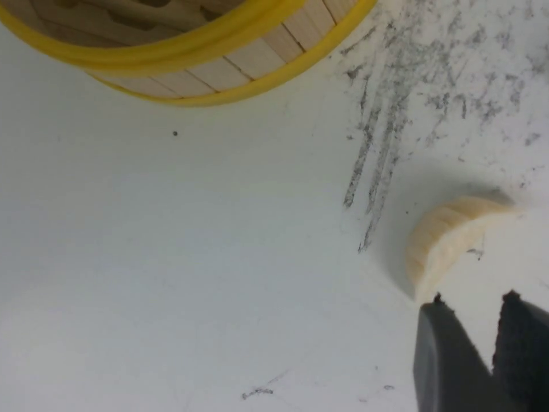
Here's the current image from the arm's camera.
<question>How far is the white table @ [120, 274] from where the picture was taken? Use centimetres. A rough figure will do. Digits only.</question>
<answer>28</answer>
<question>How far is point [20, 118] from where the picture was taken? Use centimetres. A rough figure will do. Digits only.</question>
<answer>32</answer>
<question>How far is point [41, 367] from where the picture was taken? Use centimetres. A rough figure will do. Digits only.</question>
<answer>29</answer>
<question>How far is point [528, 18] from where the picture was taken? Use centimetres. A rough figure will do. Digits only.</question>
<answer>23</answer>
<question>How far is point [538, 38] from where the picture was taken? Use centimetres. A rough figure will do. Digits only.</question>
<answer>23</answer>
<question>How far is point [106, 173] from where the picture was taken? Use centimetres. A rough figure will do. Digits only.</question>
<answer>29</answer>
